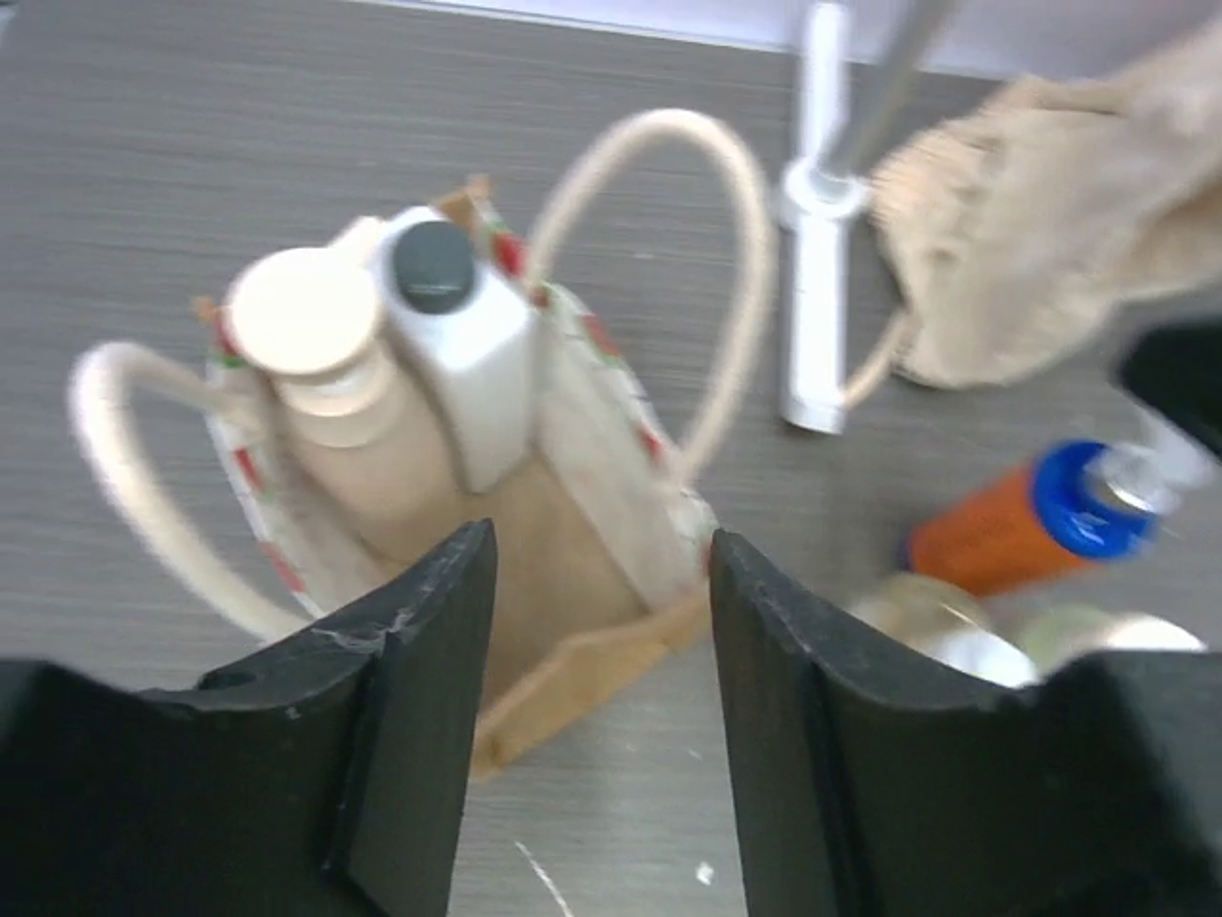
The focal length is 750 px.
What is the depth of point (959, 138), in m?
0.553
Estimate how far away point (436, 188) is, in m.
0.515
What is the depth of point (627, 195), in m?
0.529
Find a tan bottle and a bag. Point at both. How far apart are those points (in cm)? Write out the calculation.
Tan bottle: pixel (302, 310), depth ≈ 24.3 cm
Bag: pixel (604, 526), depth ≈ 42.8 cm
Offset across the image ≈ 12.9 cm
Depth offset = 42.8 - 24.3 = 18.5 cm
Straight-line distance = √(offset across the image² + depth offset²) = √(12.9² + 18.5²) = 22.6 cm
